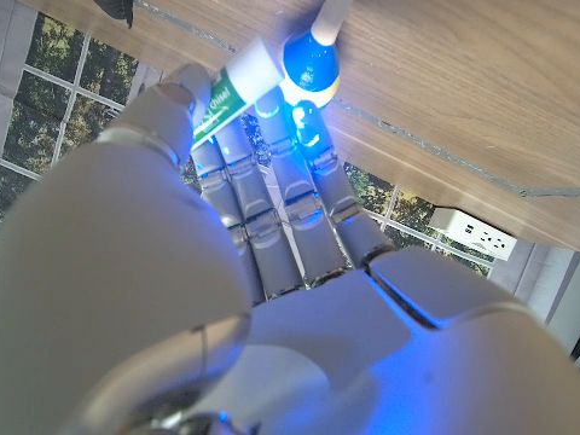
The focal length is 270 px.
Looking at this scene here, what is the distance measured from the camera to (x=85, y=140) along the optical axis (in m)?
0.56

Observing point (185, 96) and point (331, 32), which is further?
point (331, 32)

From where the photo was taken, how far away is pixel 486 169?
0.32m

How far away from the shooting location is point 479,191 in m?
0.39

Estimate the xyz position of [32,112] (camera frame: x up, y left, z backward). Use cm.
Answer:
(20.4, 55.0, -55.8)

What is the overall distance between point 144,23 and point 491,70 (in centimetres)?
39.6

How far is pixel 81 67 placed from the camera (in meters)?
0.56

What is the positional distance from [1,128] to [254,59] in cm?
75.7

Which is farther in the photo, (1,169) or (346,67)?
(1,169)

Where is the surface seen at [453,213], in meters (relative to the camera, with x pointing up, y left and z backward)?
(0.007, -0.314, -0.534)

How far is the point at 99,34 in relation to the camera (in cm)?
49.6

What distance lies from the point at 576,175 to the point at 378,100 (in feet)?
0.59

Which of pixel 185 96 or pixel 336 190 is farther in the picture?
pixel 336 190

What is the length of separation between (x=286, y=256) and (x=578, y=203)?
344 millimetres

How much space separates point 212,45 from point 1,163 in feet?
1.93

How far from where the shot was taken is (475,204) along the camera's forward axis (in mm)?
458

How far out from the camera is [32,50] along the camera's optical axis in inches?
21.66

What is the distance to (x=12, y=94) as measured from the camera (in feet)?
1.82

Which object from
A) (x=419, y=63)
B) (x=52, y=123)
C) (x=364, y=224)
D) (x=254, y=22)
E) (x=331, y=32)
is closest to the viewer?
(x=364, y=224)

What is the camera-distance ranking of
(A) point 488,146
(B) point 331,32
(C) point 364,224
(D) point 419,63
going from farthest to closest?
(A) point 488,146 → (D) point 419,63 → (B) point 331,32 → (C) point 364,224

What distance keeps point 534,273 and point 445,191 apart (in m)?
0.29

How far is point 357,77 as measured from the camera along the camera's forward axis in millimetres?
253

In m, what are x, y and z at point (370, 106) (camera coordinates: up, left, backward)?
(0.108, -0.085, -0.295)
